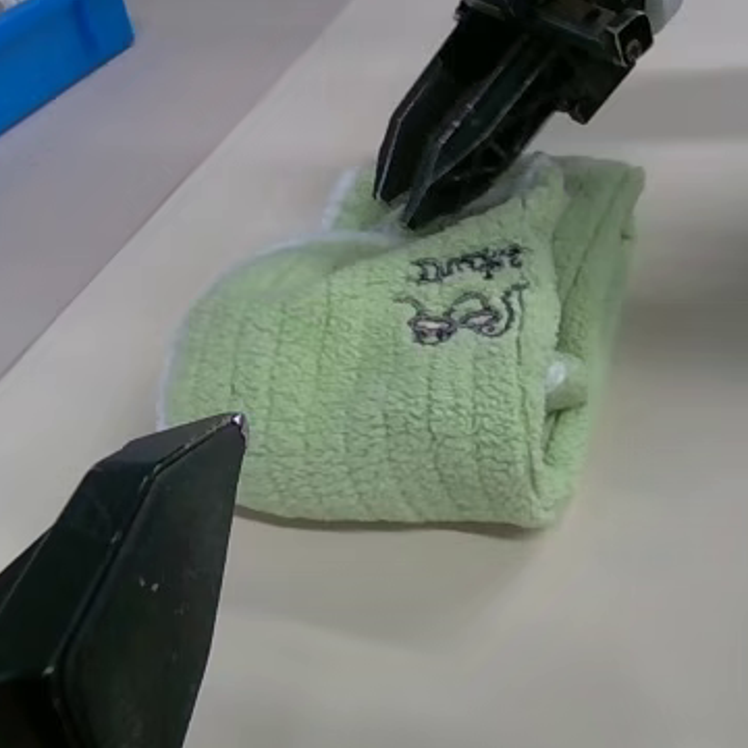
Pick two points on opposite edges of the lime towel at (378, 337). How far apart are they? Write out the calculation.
True span ≈ 13.8 cm
Edges: (181, 331), (607, 344)
Span in the image = √((607 - 181)² + (344 - 331)²) = 426 px
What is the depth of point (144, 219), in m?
0.412
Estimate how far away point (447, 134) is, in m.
0.266
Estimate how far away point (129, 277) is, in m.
0.369
